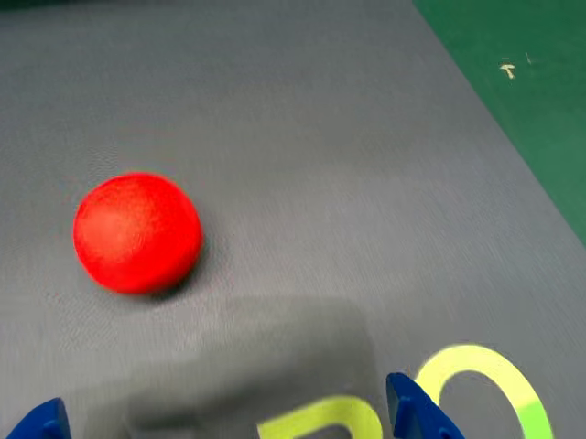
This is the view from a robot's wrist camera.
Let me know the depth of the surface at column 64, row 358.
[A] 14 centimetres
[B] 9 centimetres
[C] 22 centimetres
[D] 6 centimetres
B
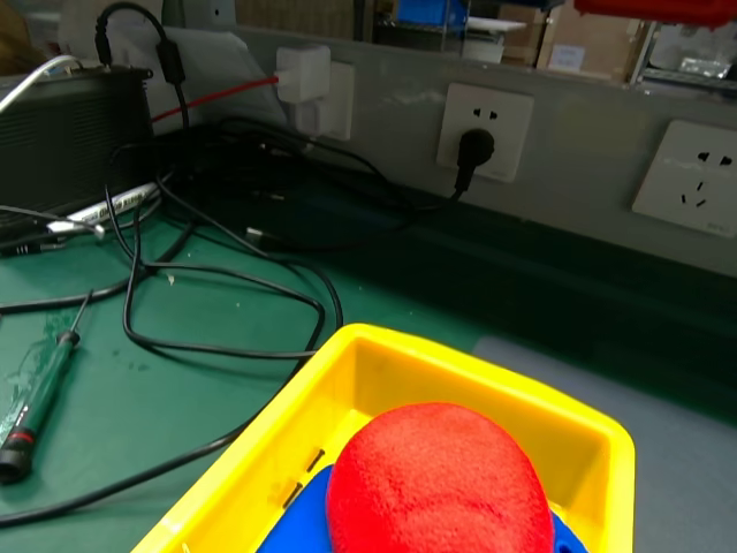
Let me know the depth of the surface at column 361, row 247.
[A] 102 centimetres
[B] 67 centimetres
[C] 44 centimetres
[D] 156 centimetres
C
